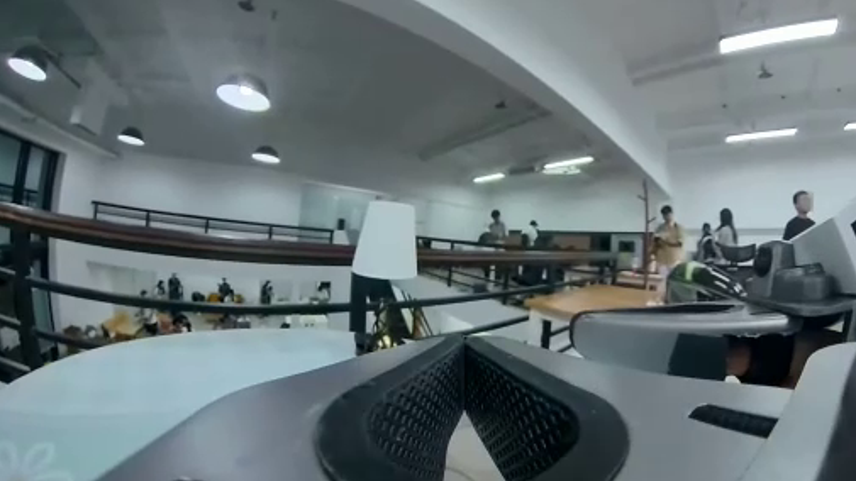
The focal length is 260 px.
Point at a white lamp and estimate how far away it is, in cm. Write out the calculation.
Location: (385, 254)
Endpoints: (384, 202), (384, 278)
Apparent span = 278 - 202 = 76 px
Actual span ≈ 16.8 cm
Distance from the camera = focal length * actual span / apparent span = 260 * 16.8 / 76 = 57.5 cm
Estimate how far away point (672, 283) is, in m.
1.083
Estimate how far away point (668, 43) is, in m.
2.325
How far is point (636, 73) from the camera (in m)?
2.932
